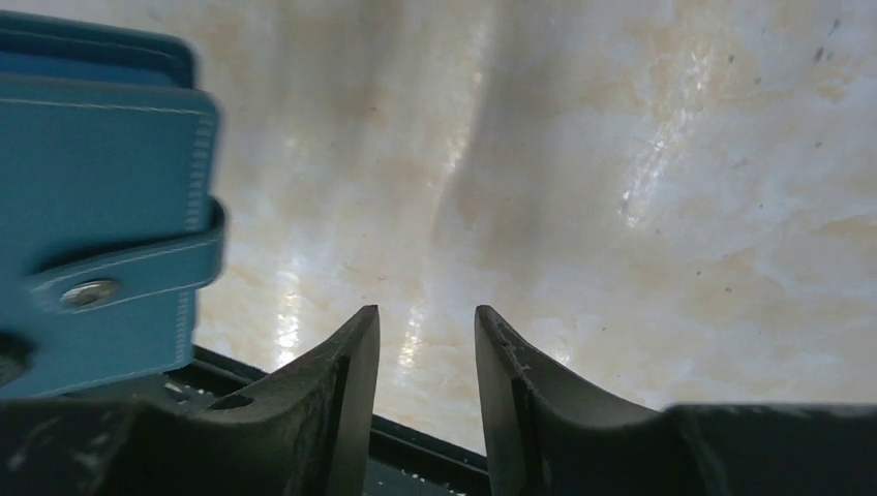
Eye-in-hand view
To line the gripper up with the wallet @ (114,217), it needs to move 6.7 cm to the left.
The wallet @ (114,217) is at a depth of 9.7 cm.
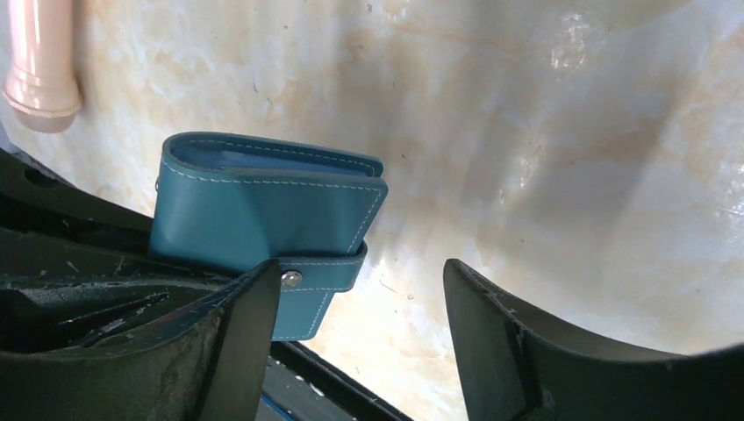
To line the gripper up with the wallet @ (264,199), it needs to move 3.1 cm to the left.
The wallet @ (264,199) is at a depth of 12.2 cm.
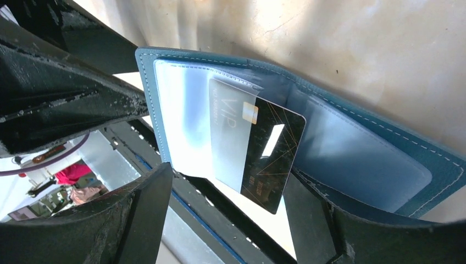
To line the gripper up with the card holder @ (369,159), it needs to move 6.1 cm to the right.
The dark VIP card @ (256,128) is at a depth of 11.6 cm.
